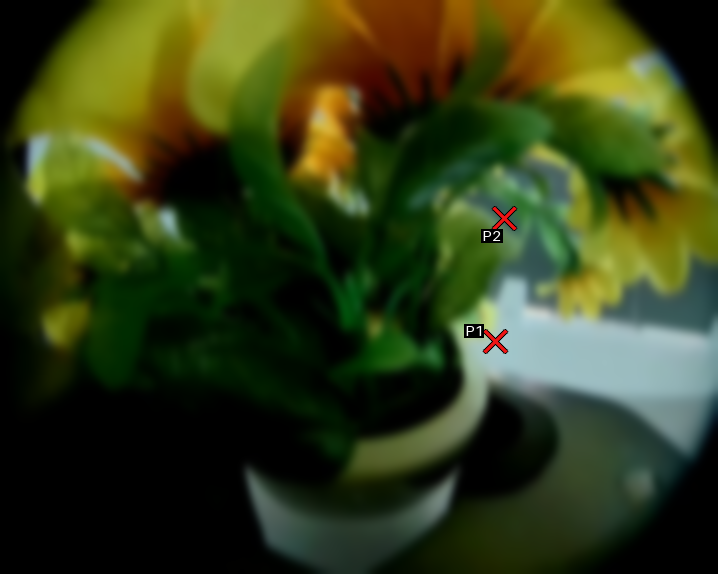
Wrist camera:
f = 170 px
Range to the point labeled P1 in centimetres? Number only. 15.9
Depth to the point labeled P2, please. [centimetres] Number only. 16.6
